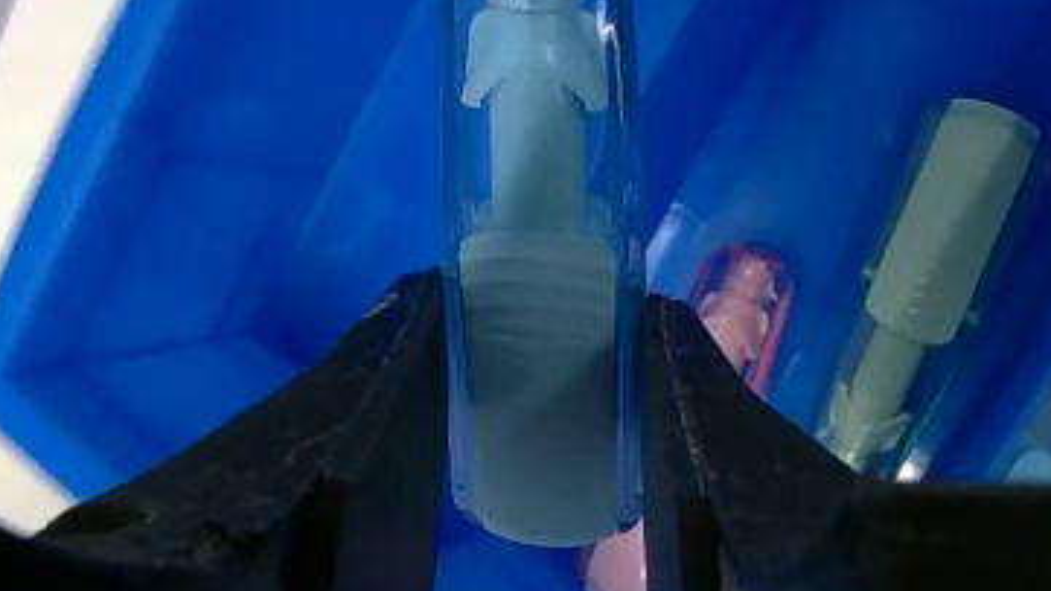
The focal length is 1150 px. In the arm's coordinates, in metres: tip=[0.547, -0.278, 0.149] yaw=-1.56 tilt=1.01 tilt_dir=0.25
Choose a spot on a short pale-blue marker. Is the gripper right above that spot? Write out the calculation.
Short pale-blue marker: at (540, 138)
Going straight down, the gripper lands at: (547, 318)
Gap right in the image: about 0.006 m
Gap up in the image: about 0.022 m
Image right, in the arm's axes = (cos(yaw), sin(yaw)) = (cos(-1.56), sin(-1.56)) = (0.011, -1.000)
Image up, in the arm's axes = (-sin(yaw), cos(yaw)) = (1.000, 0.011)
Move = gap right * image right + gap up * image up = 0.006 * (0.011, -1.000) + 0.022 * (1.000, 0.011) = (0.022, -0.006) m
Goal = tip + move = (0.547, -0.278) + (0.022, -0.006) = (0.569, -0.284) m
Length of the move = sqrt(0.022^2 + (-0.006)^2) = 0.023 m
Lined up (within 0.02 m)? 0.023 >= 0.02, so no
